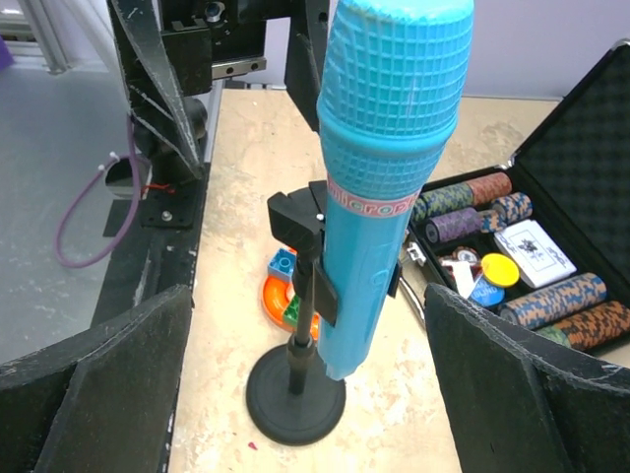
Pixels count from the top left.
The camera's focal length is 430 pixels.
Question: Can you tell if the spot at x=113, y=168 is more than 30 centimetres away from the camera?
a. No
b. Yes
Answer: b

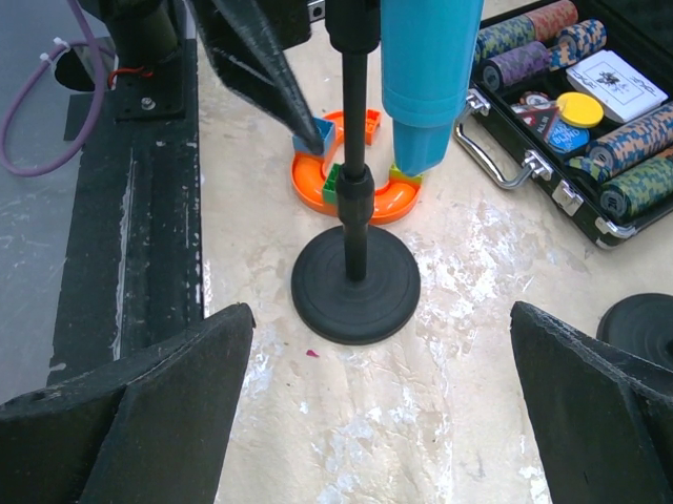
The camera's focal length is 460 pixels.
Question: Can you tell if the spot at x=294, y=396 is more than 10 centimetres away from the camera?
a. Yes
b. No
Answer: a

